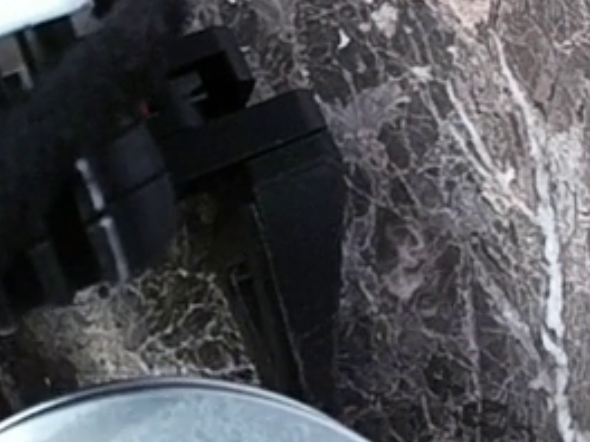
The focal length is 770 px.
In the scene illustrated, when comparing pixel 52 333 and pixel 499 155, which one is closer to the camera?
pixel 52 333

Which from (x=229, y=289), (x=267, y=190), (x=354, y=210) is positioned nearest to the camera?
(x=267, y=190)

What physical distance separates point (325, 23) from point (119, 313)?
104 millimetres

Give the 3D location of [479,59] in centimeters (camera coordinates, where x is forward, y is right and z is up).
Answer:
(23.1, 5.8, 5.0)

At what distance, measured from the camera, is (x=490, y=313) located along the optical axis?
213 mm

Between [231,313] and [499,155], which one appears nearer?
[231,313]

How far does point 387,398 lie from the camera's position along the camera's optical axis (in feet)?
0.67

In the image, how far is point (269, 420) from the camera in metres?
0.09

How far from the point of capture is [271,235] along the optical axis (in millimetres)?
144

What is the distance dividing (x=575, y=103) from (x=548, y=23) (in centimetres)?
2.8

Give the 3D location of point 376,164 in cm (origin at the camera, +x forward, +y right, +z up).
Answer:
(21.7, 2.3, 1.6)

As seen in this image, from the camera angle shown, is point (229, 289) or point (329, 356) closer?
point (329, 356)

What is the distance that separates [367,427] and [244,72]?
10.3cm

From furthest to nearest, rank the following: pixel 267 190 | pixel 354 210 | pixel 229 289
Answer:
pixel 354 210
pixel 229 289
pixel 267 190

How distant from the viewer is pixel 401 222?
0.703 ft

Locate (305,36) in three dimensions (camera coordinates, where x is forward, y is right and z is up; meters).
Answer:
(0.223, 0.004, 0.054)

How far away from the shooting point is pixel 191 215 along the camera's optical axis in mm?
205

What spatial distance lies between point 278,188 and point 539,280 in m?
0.11

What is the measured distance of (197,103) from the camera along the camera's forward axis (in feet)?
0.48

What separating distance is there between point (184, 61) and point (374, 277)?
91mm

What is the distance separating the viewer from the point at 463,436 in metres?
0.20

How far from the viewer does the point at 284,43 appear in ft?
0.73

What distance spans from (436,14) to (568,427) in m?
0.13
